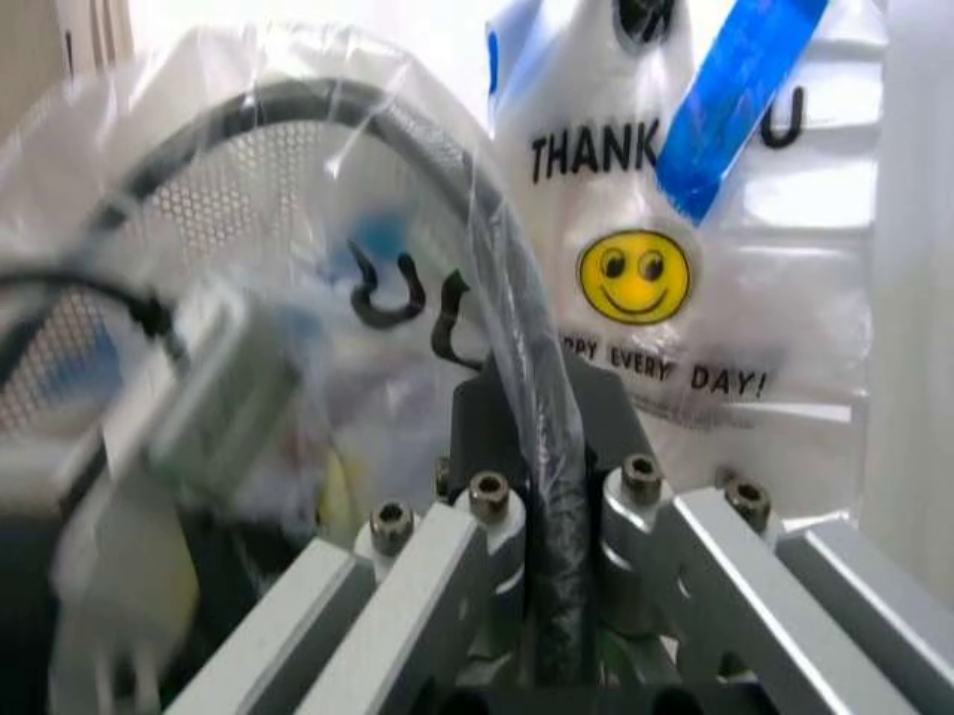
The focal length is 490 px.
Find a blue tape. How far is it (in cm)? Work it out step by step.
Position in the image: (760, 43)
Edge pixels: (698, 74), (762, 112)
Span in the image = sqrt((762 - 698)**2 + (112 - 74)**2) = 74 px
Actual span ~ 4.8 cm
Depth = focal length * actual span / span in the image = 490 * 4.8 / 74 = 31.8 cm
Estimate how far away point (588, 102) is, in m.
0.425
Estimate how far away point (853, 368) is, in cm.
32.0
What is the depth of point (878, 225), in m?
0.347
